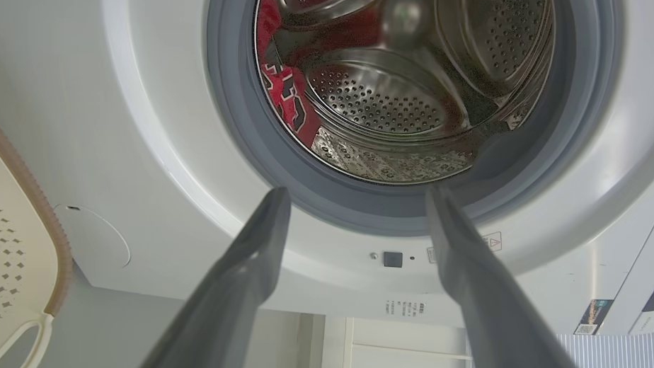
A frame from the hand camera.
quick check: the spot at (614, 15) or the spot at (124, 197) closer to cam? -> spot at (614, 15)
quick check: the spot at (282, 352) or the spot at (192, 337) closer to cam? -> spot at (192, 337)
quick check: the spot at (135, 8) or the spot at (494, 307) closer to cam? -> spot at (494, 307)
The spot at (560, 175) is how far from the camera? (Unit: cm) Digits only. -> 30.5
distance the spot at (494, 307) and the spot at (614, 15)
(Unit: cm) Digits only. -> 28.4
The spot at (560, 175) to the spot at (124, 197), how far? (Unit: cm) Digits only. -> 46.5
